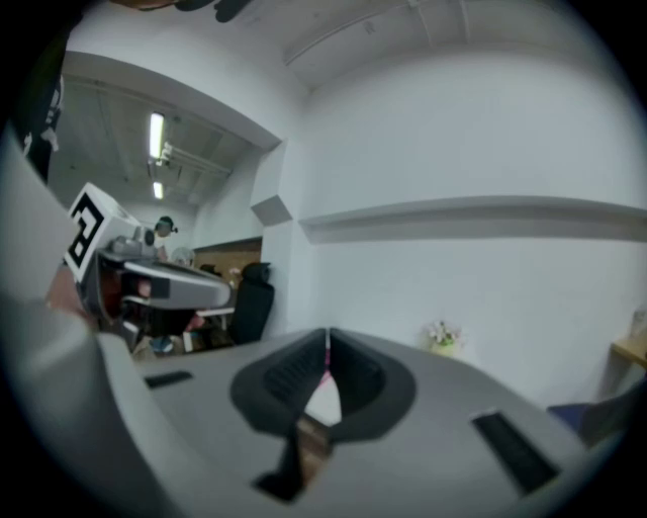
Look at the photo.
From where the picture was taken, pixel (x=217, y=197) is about 2.92 m away.
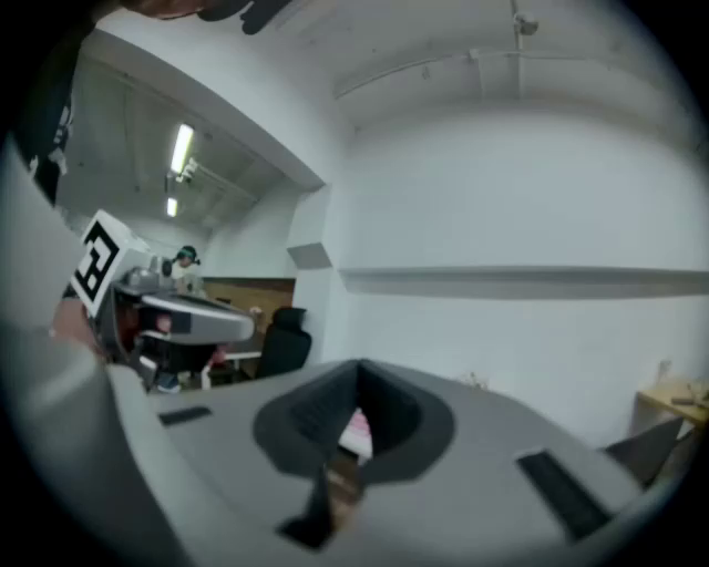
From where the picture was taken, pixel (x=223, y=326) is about 0.13 m away.
